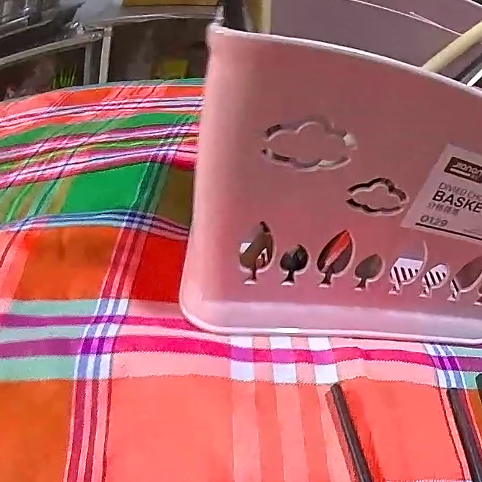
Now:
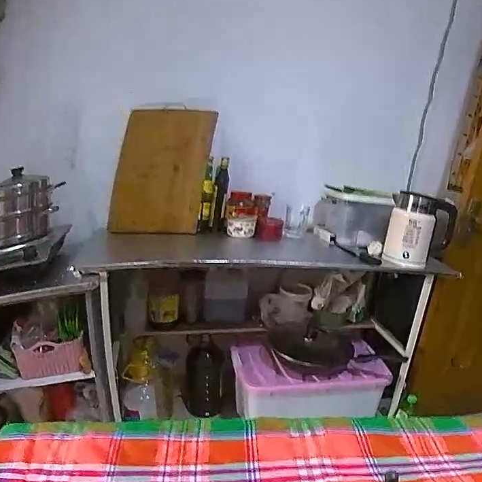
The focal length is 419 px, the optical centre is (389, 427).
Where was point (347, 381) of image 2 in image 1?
hidden
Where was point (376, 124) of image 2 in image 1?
out of view
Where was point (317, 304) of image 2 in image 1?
hidden
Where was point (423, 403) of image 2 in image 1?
hidden
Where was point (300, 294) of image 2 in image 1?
hidden
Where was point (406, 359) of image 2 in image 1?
hidden
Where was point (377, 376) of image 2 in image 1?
hidden
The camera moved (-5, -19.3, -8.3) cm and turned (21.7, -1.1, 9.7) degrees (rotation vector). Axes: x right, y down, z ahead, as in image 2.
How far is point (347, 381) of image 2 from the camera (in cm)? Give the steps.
In image 1: hidden, so can't triangulate
Depth ~ 138.2 cm
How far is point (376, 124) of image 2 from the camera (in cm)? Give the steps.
In image 1: out of view, so can't triangulate
Depth ~ 128.1 cm
